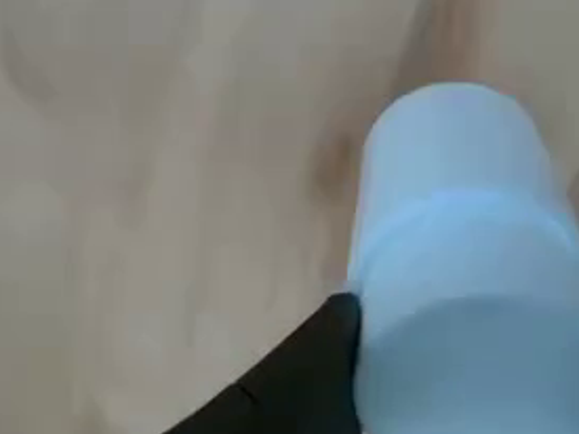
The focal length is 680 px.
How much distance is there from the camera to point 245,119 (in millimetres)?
159

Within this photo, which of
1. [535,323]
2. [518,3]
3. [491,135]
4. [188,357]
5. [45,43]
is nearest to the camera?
[535,323]

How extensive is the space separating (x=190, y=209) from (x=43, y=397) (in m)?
0.07

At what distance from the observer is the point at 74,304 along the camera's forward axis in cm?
18.5

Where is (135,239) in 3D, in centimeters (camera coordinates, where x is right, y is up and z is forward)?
(-3.7, -0.5, 17.5)

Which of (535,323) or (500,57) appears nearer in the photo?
(535,323)

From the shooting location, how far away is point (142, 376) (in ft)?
0.62

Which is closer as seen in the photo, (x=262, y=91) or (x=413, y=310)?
(x=413, y=310)

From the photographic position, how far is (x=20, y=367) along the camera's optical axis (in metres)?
0.20

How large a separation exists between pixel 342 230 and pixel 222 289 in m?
0.04

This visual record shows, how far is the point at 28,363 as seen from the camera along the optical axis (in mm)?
194

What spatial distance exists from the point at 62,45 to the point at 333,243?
2.98 inches

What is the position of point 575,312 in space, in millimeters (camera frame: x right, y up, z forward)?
(36, -12, 81)

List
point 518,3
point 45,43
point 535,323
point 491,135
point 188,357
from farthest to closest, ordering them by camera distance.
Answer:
point 188,357
point 45,43
point 518,3
point 491,135
point 535,323

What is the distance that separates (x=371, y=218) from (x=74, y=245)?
0.10 metres

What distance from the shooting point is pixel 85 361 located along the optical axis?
191 millimetres

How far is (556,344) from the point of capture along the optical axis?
81mm

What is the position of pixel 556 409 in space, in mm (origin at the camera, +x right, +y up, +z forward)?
(34, -25, 84)

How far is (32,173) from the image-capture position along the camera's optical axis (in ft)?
0.57

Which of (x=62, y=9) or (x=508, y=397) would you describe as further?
(x=62, y=9)

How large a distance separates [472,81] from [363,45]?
2.5 centimetres

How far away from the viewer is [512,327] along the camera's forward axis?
82mm
